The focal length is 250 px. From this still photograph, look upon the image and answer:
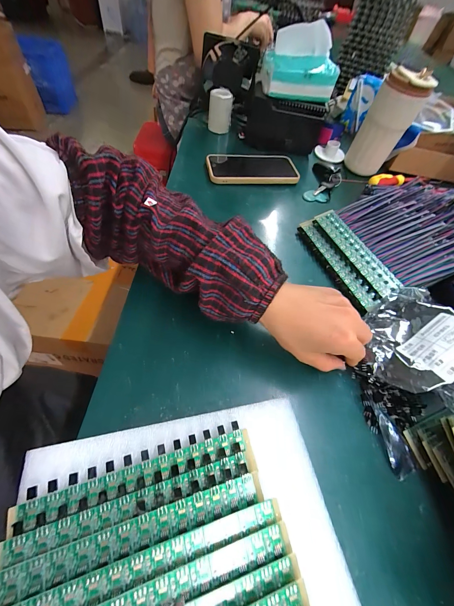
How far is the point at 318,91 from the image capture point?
45.7cm

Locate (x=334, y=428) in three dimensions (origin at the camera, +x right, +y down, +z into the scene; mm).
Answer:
(103, 120, 241)

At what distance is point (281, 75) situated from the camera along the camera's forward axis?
0.441m

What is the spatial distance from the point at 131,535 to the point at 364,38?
3.690ft

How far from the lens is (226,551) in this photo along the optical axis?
0.518 ft

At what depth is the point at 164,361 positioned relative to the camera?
0.254m

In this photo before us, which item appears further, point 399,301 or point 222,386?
point 399,301

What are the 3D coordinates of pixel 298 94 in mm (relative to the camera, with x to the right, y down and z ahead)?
(130, -381, 461)

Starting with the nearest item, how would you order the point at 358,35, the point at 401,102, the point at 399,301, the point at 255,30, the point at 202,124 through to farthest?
1. the point at 399,301
2. the point at 401,102
3. the point at 202,124
4. the point at 358,35
5. the point at 255,30

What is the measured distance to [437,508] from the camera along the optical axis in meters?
0.214

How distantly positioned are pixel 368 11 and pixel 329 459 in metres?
1.051

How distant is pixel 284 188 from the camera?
1.547 feet

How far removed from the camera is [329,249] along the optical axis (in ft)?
1.219

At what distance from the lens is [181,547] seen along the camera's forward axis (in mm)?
157

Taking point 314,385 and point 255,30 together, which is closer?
point 314,385

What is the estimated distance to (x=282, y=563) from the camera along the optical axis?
6.17 inches

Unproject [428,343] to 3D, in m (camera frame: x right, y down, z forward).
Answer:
(0.195, 0.039, 0.244)

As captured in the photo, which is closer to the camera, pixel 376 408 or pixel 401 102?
pixel 376 408

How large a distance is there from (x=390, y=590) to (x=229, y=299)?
24.5 centimetres

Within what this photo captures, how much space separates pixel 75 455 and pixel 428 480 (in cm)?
29.8

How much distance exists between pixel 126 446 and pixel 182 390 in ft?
0.207

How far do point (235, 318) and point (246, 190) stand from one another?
1.035 ft

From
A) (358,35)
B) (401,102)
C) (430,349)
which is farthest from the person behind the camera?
(358,35)
